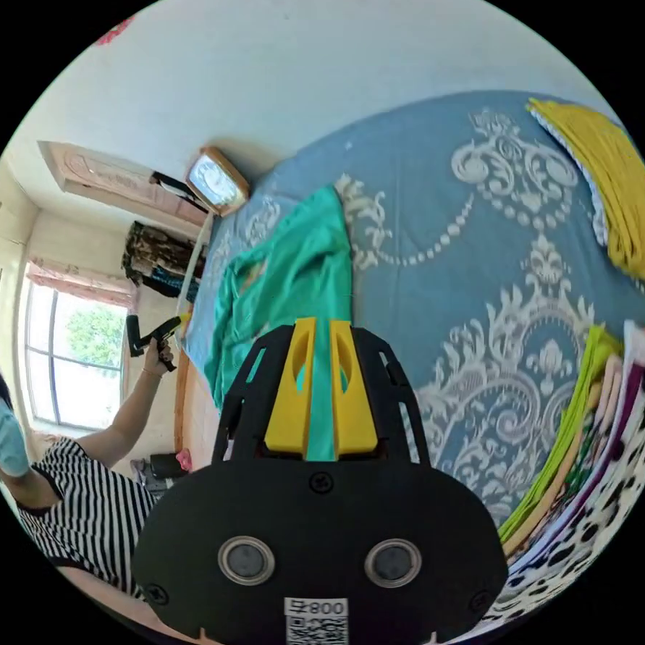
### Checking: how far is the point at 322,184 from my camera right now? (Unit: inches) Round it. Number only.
18

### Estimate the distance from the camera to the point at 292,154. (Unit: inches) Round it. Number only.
24

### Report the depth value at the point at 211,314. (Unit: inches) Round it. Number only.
30

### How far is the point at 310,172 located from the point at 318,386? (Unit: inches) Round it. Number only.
23

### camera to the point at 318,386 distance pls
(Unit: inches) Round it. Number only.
13

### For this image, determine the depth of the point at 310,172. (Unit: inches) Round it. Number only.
20

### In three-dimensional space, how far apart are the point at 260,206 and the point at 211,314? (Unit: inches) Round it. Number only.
18

